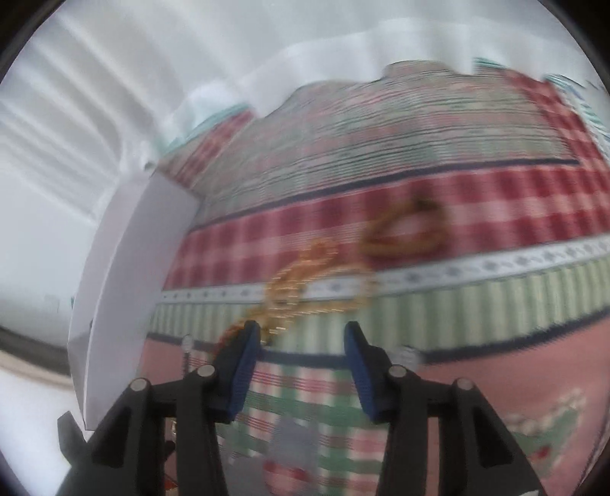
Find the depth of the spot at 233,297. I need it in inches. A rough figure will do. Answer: I'd say 10 in.
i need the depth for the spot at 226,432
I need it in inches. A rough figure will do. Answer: Estimated at 7 in.
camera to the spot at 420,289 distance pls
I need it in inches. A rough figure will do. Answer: It's about 6 in away.
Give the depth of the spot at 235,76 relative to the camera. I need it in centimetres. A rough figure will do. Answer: About 27 cm.
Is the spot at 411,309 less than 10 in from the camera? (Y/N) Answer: Y
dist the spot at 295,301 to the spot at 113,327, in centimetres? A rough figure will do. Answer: 28 cm or so.
